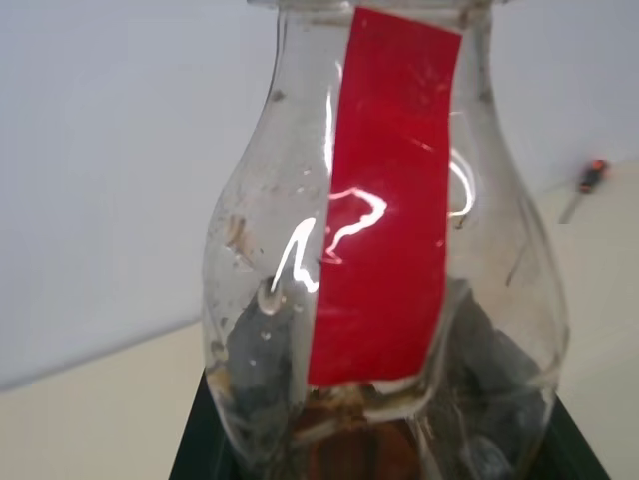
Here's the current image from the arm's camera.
| pixel [84, 374] distance to camera | 45.8 centimetres. |
| depth of pixel [147, 339] | 49.2 centimetres. |
| depth reading for pixel [195, 82] | 39.8 centimetres. |
| pixel [135, 301] to pixel [147, 339] dist | 5.5 centimetres. |
